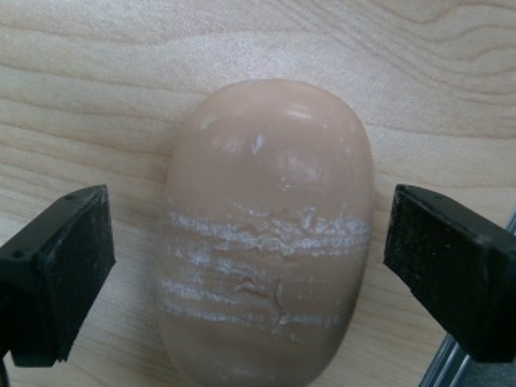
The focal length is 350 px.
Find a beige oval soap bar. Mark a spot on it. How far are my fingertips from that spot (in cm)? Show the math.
Where the fingertips would meet: at (257, 220), depth ≈ 11.2 cm
Beige oval soap bar: at (270, 189), depth ≈ 7.8 cm
Forward = object depth − fingertip depth = 7.8 − 11.2 = -3.4 cm
Right of the fingertips ≈ 0.0 cm
Down from the fingertips ≈ -0.9 cm
Straight-line distance = √(forward² + right² + down²) = √((-3.4)² + 0.0² + (-0.9)²) = 3.5 cm
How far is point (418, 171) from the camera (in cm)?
11.2
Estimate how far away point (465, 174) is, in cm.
11.3
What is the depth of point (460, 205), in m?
0.080
